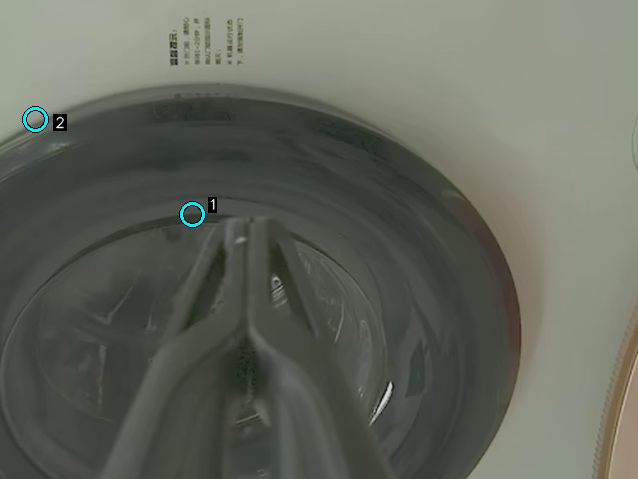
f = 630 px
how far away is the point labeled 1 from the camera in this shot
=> 17.1 in.
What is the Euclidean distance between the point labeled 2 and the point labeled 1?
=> 4.8 in.
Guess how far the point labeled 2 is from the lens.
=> 15.5 in.
